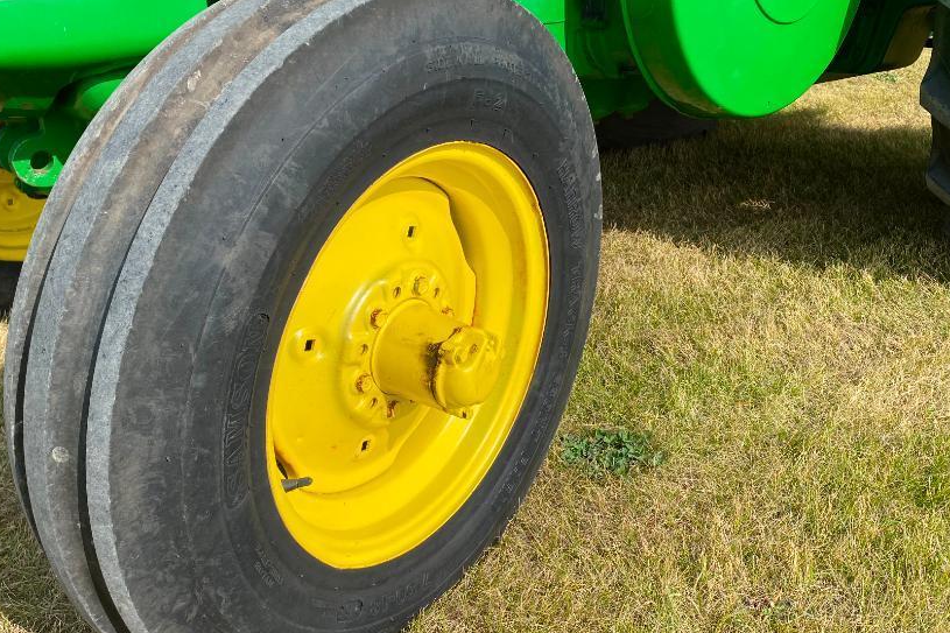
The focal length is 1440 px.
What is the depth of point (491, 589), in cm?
154.1
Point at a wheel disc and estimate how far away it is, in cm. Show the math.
Location: (406, 354)
Edge pixels: (328, 562), (488, 146)
Size in pixels = √((488 - 328)² + (562 - 146)²) = 446 px
True size ≈ 45.4 cm
Distance from the camera = focal length × true size / size in pixels = 1440 × 45.4 / 446 = 146.6 cm
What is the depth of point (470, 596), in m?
1.538
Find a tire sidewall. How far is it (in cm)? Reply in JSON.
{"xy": [255, 307], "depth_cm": 121.8}
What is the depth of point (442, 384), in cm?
142.9
